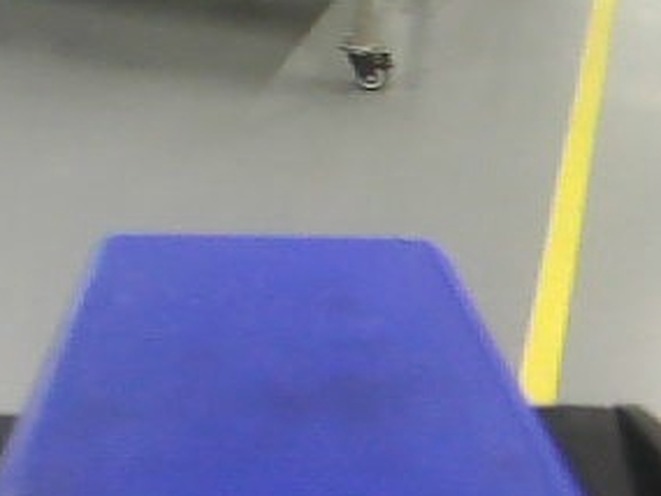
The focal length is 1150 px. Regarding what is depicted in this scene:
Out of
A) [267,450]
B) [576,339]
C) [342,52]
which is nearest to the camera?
[267,450]

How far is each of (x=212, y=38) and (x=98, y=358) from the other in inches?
103.85

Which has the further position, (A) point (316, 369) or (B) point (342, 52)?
(B) point (342, 52)

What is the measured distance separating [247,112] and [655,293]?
0.905 metres

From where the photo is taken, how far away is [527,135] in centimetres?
233.3

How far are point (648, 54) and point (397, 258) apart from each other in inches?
107.67

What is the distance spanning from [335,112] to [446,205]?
1.321 ft

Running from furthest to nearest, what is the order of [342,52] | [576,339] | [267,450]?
[342,52] > [576,339] > [267,450]

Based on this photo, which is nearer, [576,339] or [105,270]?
[105,270]

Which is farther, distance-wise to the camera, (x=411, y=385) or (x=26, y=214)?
(x=26, y=214)

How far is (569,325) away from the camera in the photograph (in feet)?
5.957

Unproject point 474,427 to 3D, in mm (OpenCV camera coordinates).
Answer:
(11, 13, 87)

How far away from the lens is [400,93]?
2.464 m

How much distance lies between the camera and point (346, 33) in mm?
2721

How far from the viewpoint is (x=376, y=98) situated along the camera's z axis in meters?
2.447

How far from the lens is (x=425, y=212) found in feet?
6.771

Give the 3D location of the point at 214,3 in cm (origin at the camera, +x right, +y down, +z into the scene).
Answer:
(-29.3, -61.9, 284.9)

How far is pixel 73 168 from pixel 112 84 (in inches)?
14.52

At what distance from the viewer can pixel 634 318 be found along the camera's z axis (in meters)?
1.835

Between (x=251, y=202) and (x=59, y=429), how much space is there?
1980 mm

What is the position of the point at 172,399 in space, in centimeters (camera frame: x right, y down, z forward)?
(-1.2, 1.2, 9.0)

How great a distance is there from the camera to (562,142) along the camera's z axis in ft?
7.621

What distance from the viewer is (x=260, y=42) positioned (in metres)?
2.660
